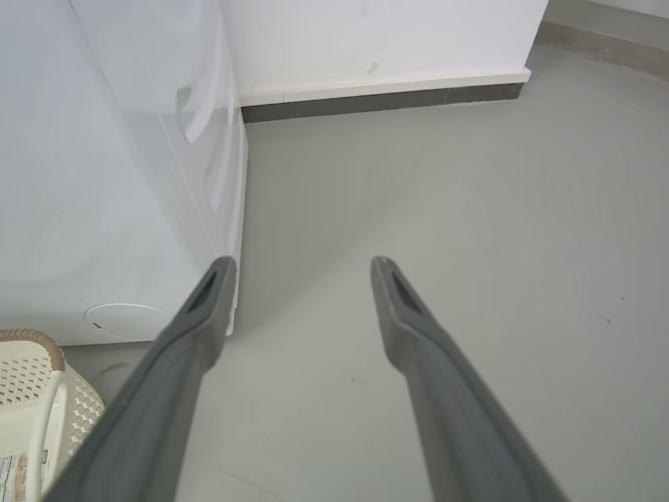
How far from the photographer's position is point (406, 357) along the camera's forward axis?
0.288ft

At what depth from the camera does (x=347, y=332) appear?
1.684ft

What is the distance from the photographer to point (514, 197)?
68.8 centimetres

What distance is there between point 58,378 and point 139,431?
1.153 ft

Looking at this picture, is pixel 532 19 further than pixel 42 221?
Yes

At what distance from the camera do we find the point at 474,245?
0.616 m

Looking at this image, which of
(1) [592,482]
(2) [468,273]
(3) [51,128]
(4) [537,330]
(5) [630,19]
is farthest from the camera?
(5) [630,19]

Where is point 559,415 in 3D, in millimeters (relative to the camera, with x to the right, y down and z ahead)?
(280, 206, 453)

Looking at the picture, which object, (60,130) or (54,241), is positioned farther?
(54,241)

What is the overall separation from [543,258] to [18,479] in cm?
81.1

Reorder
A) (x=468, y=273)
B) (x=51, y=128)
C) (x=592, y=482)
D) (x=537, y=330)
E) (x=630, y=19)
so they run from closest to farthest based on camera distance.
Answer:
1. (x=51, y=128)
2. (x=592, y=482)
3. (x=537, y=330)
4. (x=468, y=273)
5. (x=630, y=19)

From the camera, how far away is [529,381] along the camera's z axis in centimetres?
47.9

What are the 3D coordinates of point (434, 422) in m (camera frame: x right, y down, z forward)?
(0.020, 0.034, 0.071)

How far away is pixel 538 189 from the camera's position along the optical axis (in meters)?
0.703

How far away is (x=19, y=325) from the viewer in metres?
0.383

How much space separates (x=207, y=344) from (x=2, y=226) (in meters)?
0.304

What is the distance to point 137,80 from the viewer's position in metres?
0.227

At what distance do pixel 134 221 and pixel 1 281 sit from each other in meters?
0.187

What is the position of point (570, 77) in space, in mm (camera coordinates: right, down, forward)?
(637, -470, 974)

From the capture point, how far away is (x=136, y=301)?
14.54 inches

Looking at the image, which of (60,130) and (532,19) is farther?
(532,19)

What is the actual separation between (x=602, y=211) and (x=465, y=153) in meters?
0.272

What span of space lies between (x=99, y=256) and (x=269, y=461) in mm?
306
